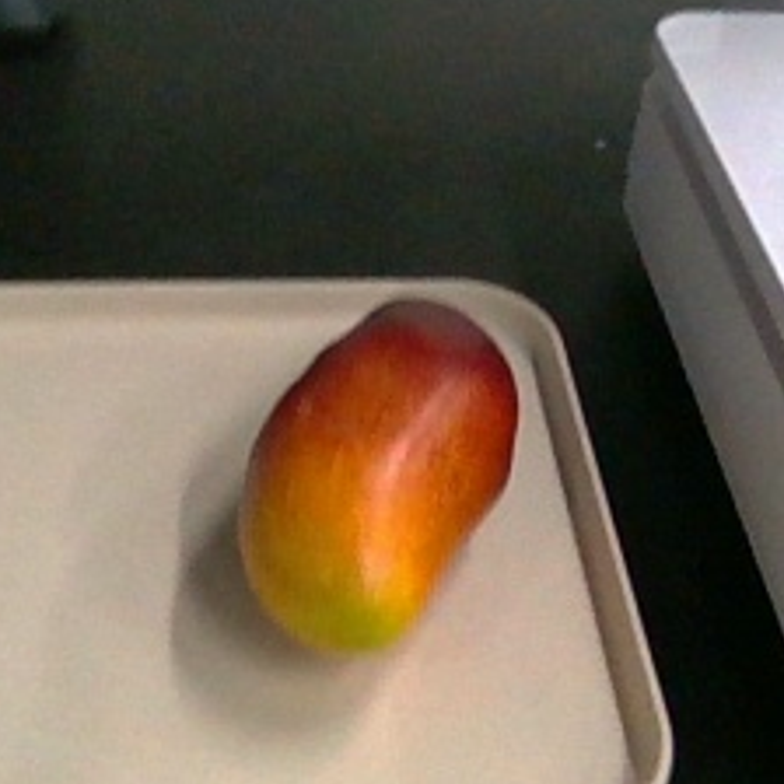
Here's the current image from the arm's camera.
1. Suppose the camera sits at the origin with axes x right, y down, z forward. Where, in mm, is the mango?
(-5, 28, 358)
